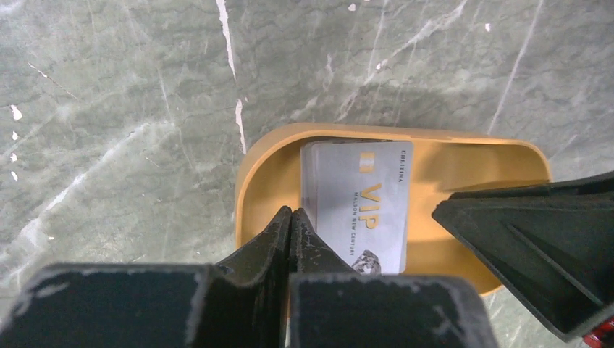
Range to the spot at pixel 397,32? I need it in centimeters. By my estimate, the spot at pixel 397,32 is 18.1 cm from the camera.
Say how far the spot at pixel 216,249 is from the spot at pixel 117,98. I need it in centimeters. The distance from the spot at pixel 216,249 to the spot at pixel 117,98 is 9.7 cm.
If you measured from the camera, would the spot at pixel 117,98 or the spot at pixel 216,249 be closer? Of the spot at pixel 117,98 and the spot at pixel 216,249, the lower depth value goes to the spot at pixel 117,98.
